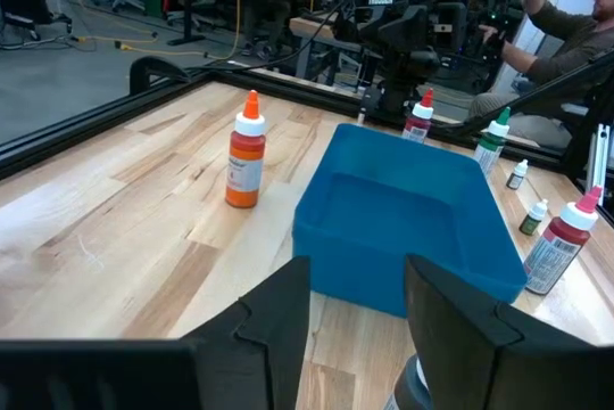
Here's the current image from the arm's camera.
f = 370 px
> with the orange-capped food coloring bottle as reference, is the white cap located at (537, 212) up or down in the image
Down
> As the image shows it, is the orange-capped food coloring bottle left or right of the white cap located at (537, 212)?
Left
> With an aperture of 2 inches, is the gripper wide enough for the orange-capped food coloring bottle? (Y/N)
Y
